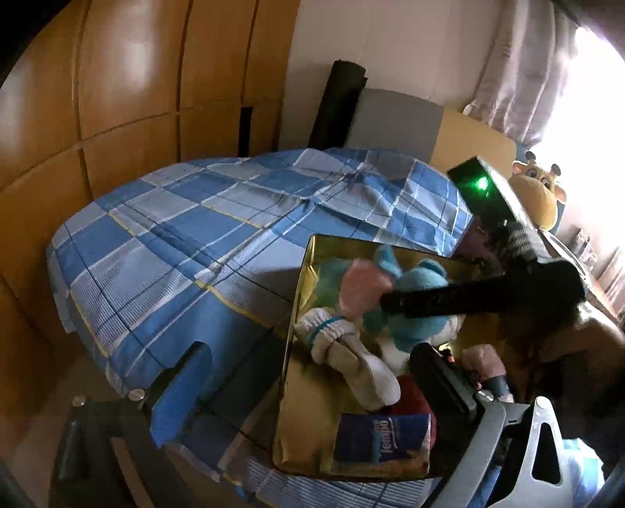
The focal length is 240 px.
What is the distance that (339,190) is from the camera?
1.819 feet

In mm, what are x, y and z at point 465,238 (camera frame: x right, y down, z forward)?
(245, -54, 320)

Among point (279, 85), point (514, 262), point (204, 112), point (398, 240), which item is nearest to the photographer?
point (514, 262)

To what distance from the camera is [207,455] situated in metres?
0.14

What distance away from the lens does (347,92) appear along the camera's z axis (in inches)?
35.05

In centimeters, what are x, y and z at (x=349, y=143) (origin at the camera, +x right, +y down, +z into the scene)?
(17.0, -56.5, 93.4)

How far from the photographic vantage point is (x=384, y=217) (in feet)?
1.58

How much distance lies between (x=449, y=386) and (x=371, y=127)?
1063 mm

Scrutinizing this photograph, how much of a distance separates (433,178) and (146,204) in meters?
0.80

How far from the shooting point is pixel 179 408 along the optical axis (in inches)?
2.75

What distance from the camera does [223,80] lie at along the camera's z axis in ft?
2.31

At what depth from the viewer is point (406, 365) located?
0.661 feet

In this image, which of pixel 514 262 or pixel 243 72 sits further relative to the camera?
pixel 243 72

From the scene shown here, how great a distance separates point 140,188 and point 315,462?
67.2 centimetres

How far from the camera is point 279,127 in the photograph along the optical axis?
1.26m

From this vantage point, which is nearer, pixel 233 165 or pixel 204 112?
pixel 233 165

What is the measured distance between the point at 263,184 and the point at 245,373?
1.465ft
